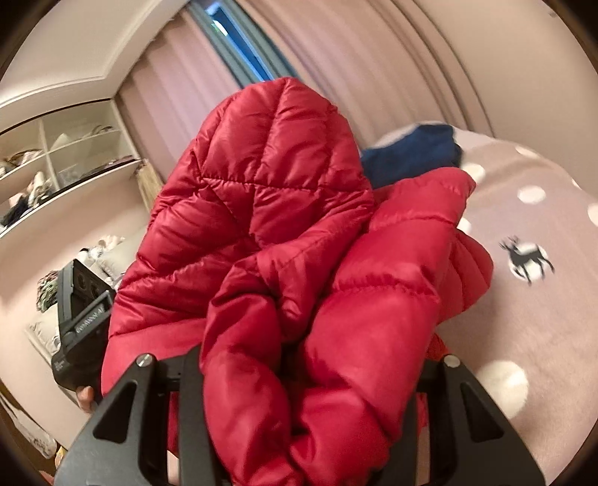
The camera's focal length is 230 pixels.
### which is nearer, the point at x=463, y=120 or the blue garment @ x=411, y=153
blue garment @ x=411, y=153

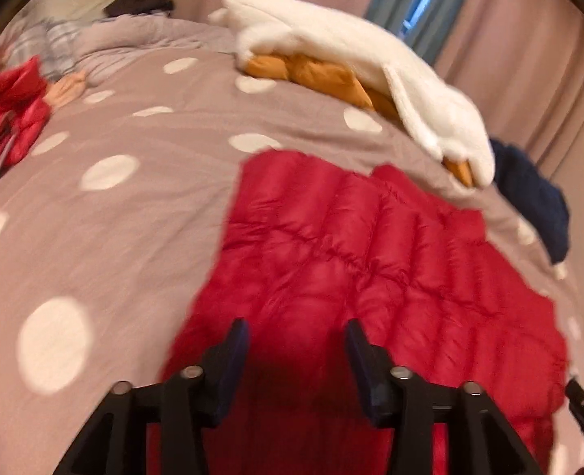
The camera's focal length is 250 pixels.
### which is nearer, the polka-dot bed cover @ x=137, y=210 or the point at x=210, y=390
point at x=210, y=390

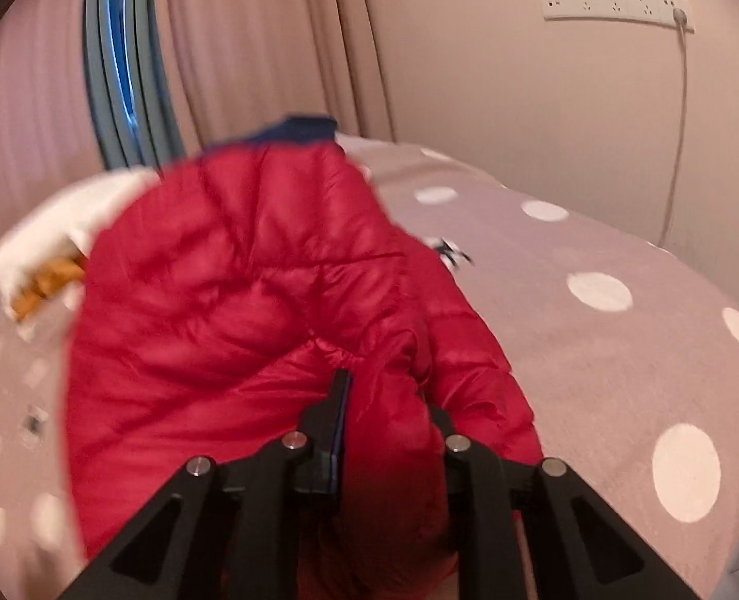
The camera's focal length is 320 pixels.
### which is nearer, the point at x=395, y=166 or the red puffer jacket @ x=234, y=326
red puffer jacket @ x=234, y=326

